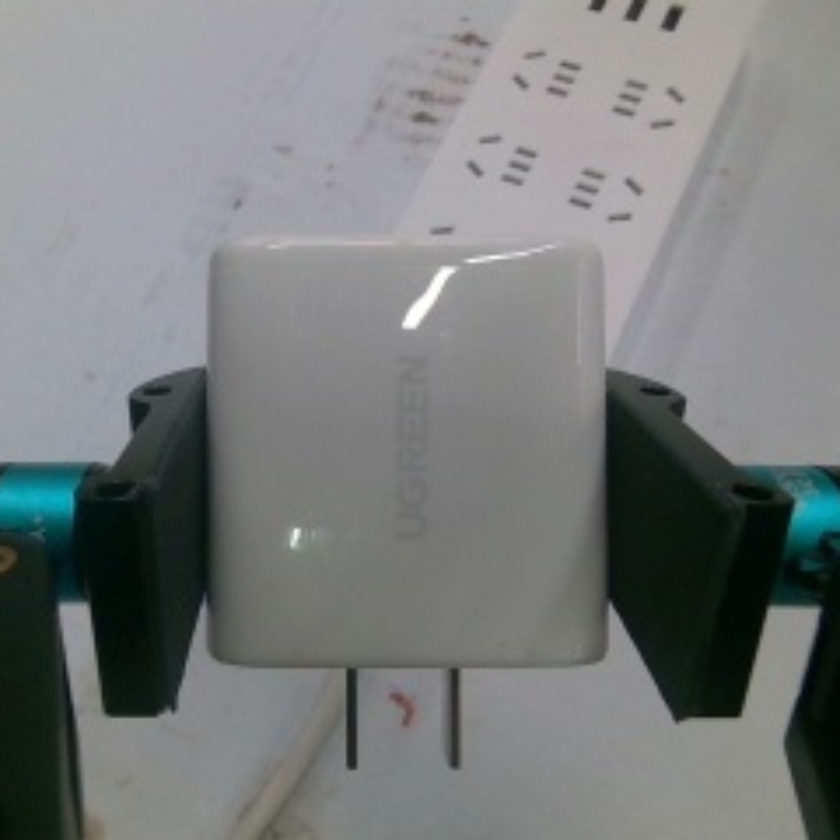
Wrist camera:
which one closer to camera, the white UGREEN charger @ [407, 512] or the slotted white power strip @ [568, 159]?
Going with the white UGREEN charger.

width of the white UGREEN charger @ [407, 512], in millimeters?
Somewhere near 49 mm.

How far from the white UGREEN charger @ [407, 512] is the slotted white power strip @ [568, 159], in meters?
Somewhere around 0.219 m.

